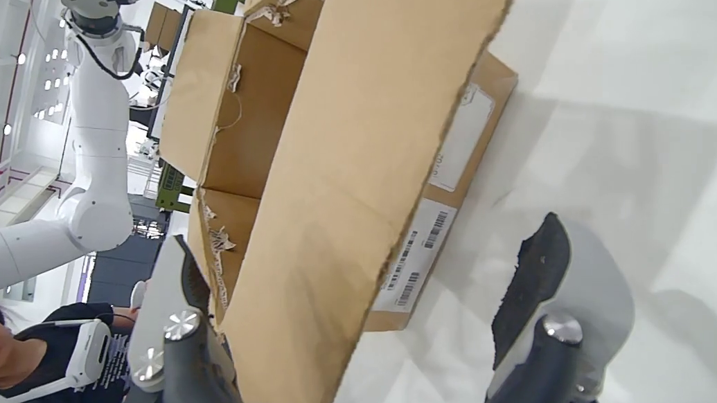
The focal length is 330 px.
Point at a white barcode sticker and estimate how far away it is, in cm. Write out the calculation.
Position in the image: (423, 254)
Opposite edges: (390, 312), (441, 203)
Size in the image = sqrt((441 - 390)^2 + (312 - 203)^2) = 120 px
Physical size: about 10.4 cm
Distance = focal length * physical size / size in the image = 330 * 10.4 / 120 = 28.6 cm
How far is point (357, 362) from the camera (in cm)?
35.8
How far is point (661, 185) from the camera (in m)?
0.162
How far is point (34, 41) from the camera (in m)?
5.034
